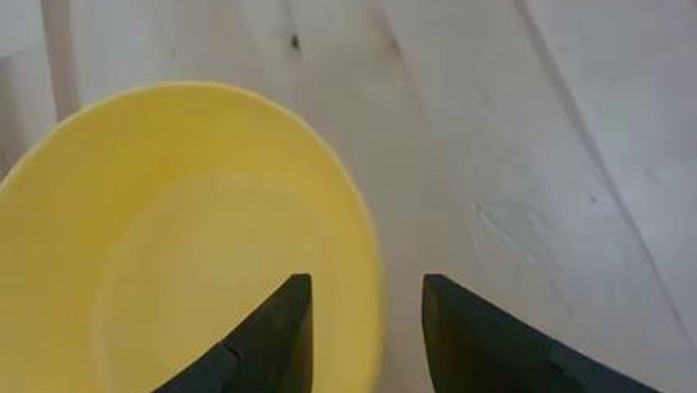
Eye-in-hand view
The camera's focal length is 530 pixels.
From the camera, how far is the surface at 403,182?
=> Roughly 0.173 metres from the viewpoint.
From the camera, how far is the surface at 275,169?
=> Roughly 0.165 metres from the viewpoint.
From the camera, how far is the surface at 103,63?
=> Roughly 0.207 metres from the viewpoint.
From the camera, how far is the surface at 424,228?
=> Roughly 0.168 metres from the viewpoint.
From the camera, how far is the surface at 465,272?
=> Roughly 0.162 metres from the viewpoint.
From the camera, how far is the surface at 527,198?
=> Roughly 0.164 metres from the viewpoint.
